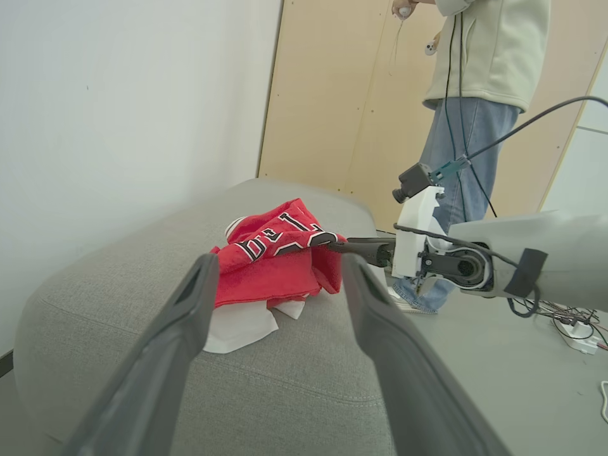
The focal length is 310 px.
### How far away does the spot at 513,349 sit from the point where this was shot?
1.20m

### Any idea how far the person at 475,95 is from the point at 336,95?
1.36m

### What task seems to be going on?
A robot arm seems to be handling or folding a red garment on a grey seat.

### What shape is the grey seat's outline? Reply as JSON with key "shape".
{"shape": "rounded"}

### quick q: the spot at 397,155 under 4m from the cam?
yes

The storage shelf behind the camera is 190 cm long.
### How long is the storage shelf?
The storage shelf is 190 cm long.

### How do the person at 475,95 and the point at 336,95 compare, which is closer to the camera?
the person

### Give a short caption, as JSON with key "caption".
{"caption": "Robot gripper handling red fabric on a grey cushioned seat"}

